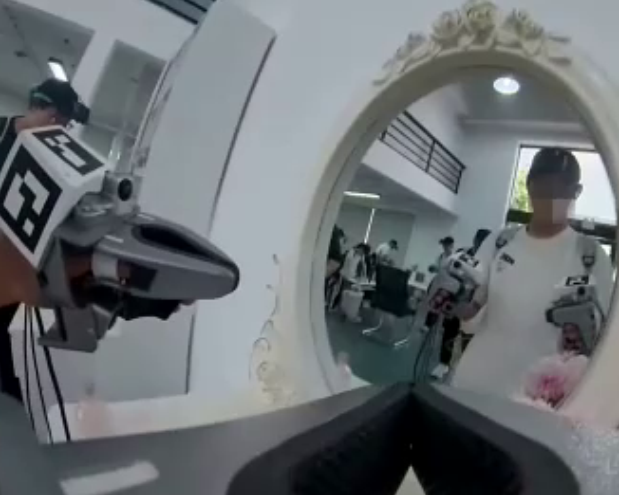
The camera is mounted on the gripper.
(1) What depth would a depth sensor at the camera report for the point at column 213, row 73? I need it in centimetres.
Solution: 91.1 centimetres
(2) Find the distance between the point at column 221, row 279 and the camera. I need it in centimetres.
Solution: 22.3 centimetres
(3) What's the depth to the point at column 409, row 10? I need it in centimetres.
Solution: 41.1 centimetres
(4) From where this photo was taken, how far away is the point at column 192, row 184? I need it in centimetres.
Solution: 96.9 centimetres
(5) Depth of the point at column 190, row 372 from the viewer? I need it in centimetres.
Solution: 107.9 centimetres
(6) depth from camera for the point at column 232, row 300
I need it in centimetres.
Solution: 79.9 centimetres
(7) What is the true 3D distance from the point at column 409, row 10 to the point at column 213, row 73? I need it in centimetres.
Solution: 71.7 centimetres
